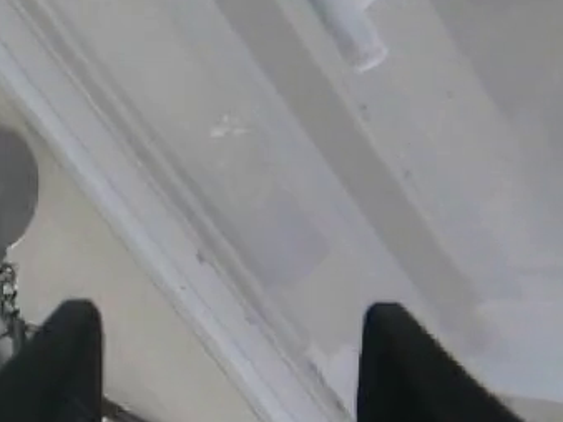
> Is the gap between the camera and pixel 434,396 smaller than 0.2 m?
Yes
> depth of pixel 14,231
Approx. 0.262 m
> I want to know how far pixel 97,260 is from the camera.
Approx. 0.277 m
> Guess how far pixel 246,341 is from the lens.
Approx. 0.300 m
